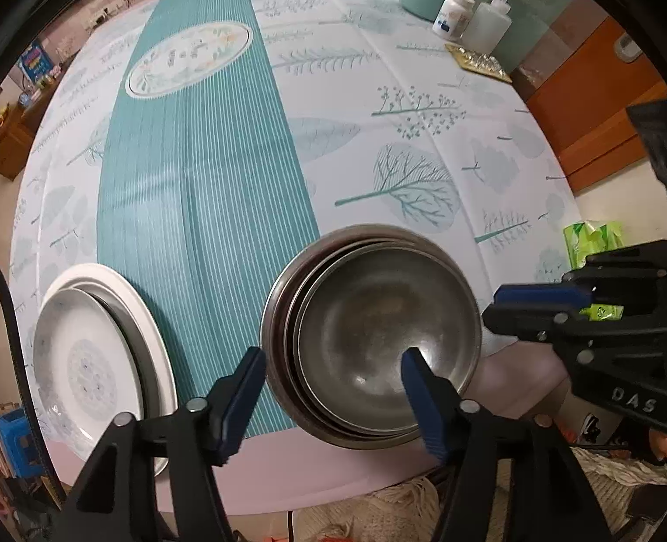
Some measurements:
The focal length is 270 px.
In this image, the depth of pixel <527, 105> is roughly 11.5 in.
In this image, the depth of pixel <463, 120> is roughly 9.7 in.
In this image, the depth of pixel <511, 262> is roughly 8.6 in.
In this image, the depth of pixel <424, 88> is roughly 9.8 in.
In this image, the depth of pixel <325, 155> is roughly 8.6 in.
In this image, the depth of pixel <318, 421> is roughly 5.2 in.
